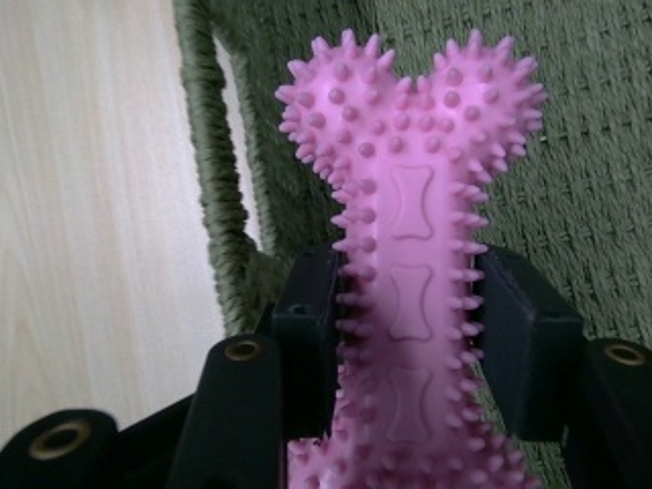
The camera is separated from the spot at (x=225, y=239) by 12.0 cm.
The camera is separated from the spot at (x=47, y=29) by 28.2 cm.
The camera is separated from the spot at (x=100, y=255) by 26.4 cm.
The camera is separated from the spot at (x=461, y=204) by 7.4 cm.
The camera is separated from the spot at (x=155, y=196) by 26.0 cm.
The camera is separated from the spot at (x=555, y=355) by 6.4 cm.
